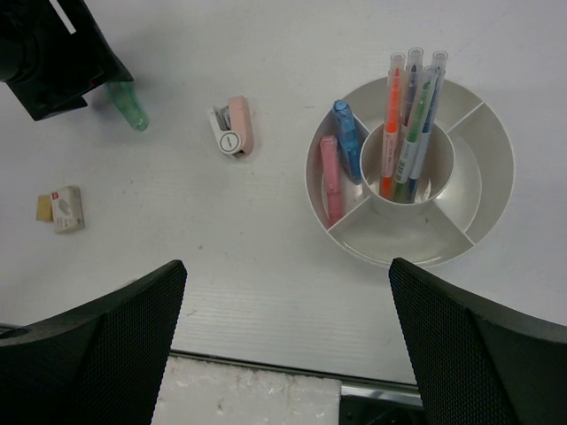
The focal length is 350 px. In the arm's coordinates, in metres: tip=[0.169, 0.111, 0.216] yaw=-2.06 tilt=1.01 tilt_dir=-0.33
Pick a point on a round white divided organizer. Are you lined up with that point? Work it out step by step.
Round white divided organizer: pixel (416, 231)
Where the gripper would land if it went straight down: (343, 258)
Gap right in the picture ≈ 0.069 m
Gap up in the picture ≈ 0.023 m
Picture right, in the arm's axes = (cos(yaw), sin(yaw)) = (cos(-2.06), sin(-2.06)) = (-0.470, -0.883)
Picture up, in the arm's axes = (-sin(yaw), cos(yaw)) = (0.883, -0.470)
Move = gap right × picture right + gap up × picture up = 0.069 × (-0.470, -0.883) + 0.023 × (0.883, -0.470) = (-0.012, -0.072) m
Target = tip + move = (0.169, 0.111) + (-0.012, -0.072) = (0.157, 0.039) m
Length of the move = √((-0.012)² + (-0.072)²) = 0.073 m
Lined up (within 0.02 m)? 0.073 ≥ 0.02, so no
